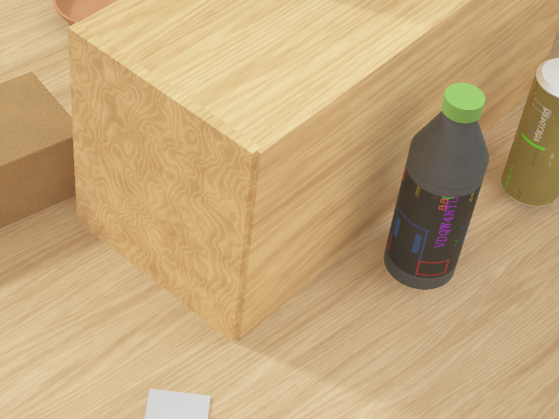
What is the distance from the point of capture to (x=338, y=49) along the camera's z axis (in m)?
0.855

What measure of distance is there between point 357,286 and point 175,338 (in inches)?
6.26

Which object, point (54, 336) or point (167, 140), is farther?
point (54, 336)

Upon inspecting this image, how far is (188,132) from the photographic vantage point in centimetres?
80.9

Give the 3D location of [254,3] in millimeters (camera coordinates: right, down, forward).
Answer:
(-19, -154, 882)

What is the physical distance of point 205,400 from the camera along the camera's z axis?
880 mm

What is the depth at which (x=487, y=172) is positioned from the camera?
3.539 ft

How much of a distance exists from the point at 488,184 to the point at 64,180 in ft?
1.239

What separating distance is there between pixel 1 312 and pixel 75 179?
0.121m

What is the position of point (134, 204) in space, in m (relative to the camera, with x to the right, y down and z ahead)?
(-0.111, -0.004, 0.912)

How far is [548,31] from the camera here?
1099 millimetres

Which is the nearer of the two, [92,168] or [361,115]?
[361,115]

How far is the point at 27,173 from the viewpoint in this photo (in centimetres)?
95.5

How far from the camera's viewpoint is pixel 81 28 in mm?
843

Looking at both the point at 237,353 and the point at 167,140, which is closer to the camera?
the point at 167,140

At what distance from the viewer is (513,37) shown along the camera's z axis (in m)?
1.033

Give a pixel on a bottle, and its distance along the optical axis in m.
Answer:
(438, 192), 0.893 m

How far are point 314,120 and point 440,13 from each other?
15.6 centimetres
